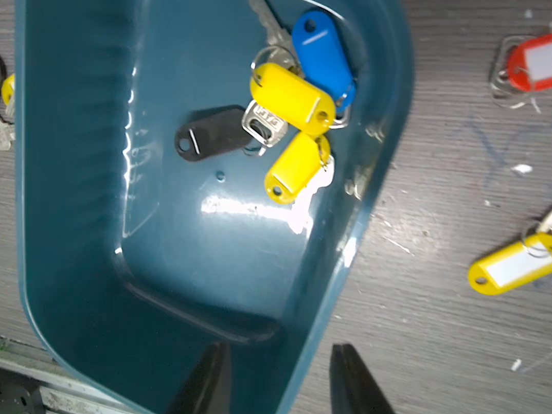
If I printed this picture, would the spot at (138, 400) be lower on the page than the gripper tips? yes
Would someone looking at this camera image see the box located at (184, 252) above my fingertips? yes
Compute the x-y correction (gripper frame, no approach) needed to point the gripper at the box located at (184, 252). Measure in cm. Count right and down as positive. (-7.4, 7.0)
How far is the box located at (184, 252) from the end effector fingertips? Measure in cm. 16.1
